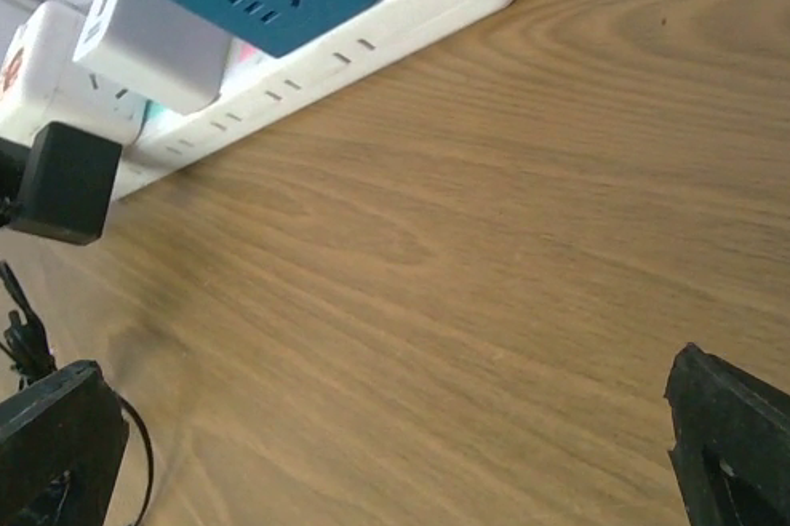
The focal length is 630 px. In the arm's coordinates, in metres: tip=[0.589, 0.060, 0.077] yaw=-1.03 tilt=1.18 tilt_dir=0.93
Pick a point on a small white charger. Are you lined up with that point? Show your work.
Small white charger: pixel (139, 39)
Spot straight below the gripper: (589, 442)
Offset right in the image ≈ -0.121 m
Offset up in the image ≈ 0.151 m
Image right, in the arm's axes = (cos(yaw), sin(yaw)) = (cos(-1.03), sin(-1.03)) = (0.515, -0.857)
Image up, in the arm's axes = (-sin(yaw), cos(yaw)) = (0.857, 0.515)
Move = offset right * image right + offset up * image up = -0.121 * (0.515, -0.857) + 0.151 * (0.857, 0.515) = (0.067, 0.181) m
New position = tip + move = (0.589, 0.060) + (0.067, 0.181) = (0.656, 0.241) m
Distance to move = sqrt(0.067^2 + 0.181^2) = 0.193 m
Lined up (within 0.02 m)? 0.193 >= 0.02, so no
